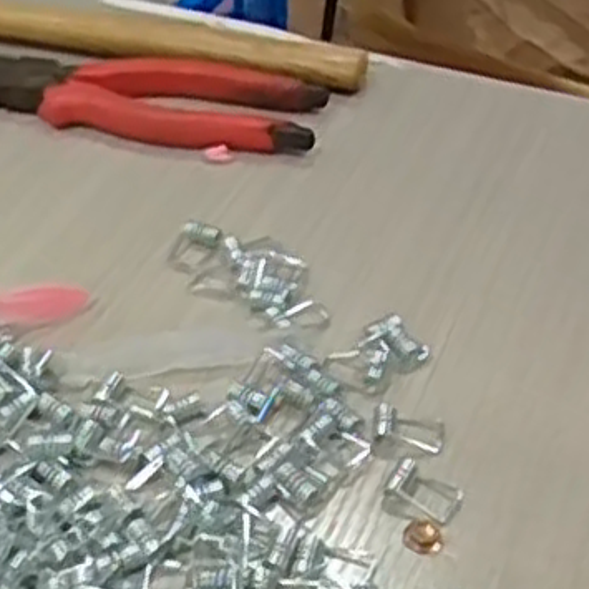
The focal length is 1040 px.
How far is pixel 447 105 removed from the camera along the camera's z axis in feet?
1.576

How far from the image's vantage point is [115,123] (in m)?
0.455

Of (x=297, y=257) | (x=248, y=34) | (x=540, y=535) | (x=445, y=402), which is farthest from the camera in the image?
(x=248, y=34)

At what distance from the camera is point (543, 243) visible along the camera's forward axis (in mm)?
395

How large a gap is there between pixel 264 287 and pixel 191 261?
3.4 centimetres

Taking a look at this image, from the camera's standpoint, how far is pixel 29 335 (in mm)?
361

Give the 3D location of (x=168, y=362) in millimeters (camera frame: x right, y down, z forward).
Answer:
(-42, 23, 349)

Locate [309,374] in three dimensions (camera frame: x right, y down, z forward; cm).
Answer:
(0.5, 2.6, 34.3)

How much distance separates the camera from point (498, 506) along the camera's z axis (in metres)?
0.310

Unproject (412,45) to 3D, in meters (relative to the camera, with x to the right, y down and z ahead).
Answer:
(0.115, -0.241, 1.030)

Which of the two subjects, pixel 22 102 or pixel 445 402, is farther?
pixel 22 102

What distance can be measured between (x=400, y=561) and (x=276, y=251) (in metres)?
0.138

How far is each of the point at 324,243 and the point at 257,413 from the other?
0.087m

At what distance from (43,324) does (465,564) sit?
16.7cm

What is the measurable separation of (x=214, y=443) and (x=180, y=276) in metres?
0.085

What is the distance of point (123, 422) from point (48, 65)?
8.77 inches

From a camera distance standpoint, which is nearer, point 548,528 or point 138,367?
point 548,528

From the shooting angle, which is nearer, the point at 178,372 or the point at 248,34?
the point at 178,372

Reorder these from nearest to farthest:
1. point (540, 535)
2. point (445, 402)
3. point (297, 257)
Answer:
point (540, 535) → point (445, 402) → point (297, 257)

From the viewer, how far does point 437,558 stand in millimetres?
295

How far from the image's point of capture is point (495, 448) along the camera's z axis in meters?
0.328

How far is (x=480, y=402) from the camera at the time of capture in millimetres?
340

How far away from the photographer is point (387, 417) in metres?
0.328
